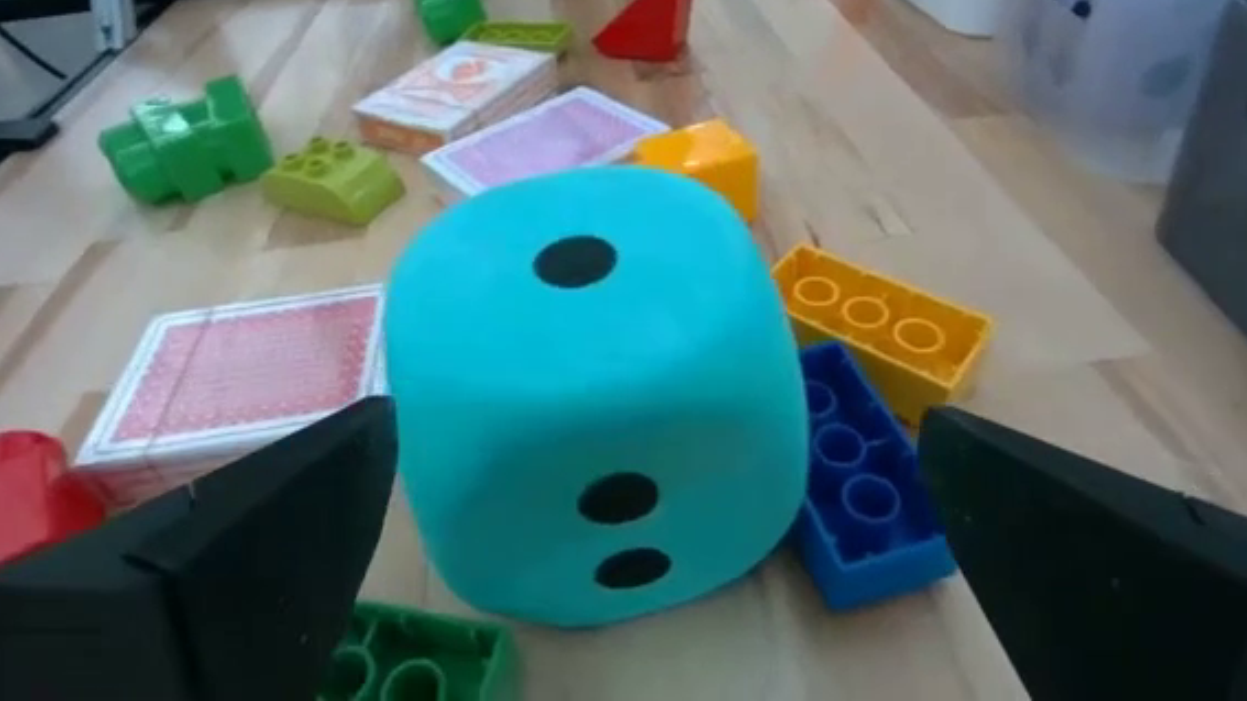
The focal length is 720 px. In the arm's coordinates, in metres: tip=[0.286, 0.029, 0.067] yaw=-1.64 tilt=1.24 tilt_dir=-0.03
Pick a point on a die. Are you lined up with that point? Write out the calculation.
Die: at (592, 405)
Spot straight below the gripper: (687, 669)
Gap right in the picture: about -0.012 m
Gap up in the picture: about 0.010 m
Picture right, in the arm's axes = (cos(yaw), sin(yaw)) = (cos(-1.64), sin(-1.64)) = (-0.069, -0.998)
Picture up, in the arm's axes = (-sin(yaw), cos(yaw)) = (0.998, -0.069)
Move = gap right * picture right + gap up * picture up = -0.012 * (-0.069, -0.998) + 0.010 * (0.998, -0.069) = (0.011, 0.011) m
Goal = tip + move = (0.286, 0.029) + (0.011, 0.011) = (0.297, 0.040) m
Distance to move = sqrt(0.011^2 + 0.011^2) = 0.016 m
Lined up (within 0.02 m)? 0.016 < 0.02, so yes
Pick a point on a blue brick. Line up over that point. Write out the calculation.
Blue brick: at (854, 486)
Spot straight below the gripper: (687, 669)
Gap right in the picture: about 0.042 m
Gap up in the picture: about 0.030 m
Picture right, in the arm's axes = (cos(yaw), sin(yaw)) = (cos(-1.64), sin(-1.64)) = (-0.069, -0.998)
Picture up, in the arm's axes = (-sin(yaw), cos(yaw)) = (0.998, -0.069)
Move = gap right * picture right + gap up * picture up = 0.042 * (-0.069, -0.998) + 0.030 * (0.998, -0.069) = (0.027, -0.044) m
Goal = tip + move = (0.286, 0.029) + (0.027, -0.044) = (0.313, -0.015) m
Distance to move = sqrt(0.027^2 + (-0.044)^2) = 0.052 m
Lined up already (within 0.02 m)? 0.052 >= 0.02, so no
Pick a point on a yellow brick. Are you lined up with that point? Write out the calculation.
Yellow brick: at (883, 324)
Spot straight below the gripper: (687, 669)
Gap right in the picture: about 0.063 m
Gap up in the picture: about 0.083 m
Picture right, in the arm's axes = (cos(yaw), sin(yaw)) = (cos(-1.64), sin(-1.64)) = (-0.069, -0.998)
Picture up, in the arm's axes = (-sin(yaw), cos(yaw)) = (0.998, -0.069)
Move = gap right * picture right + gap up * picture up = 0.063 * (-0.069, -0.998) + 0.083 * (0.998, -0.069) = (0.078, -0.069) m
Goal = tip + move = (0.286, 0.029) + (0.078, -0.069) = (0.364, -0.040) m
Distance to move = sqrt(0.078^2 + (-0.069)^2) = 0.104 m
Lined up (within 0.02 m)? 0.104 >= 0.02, so no
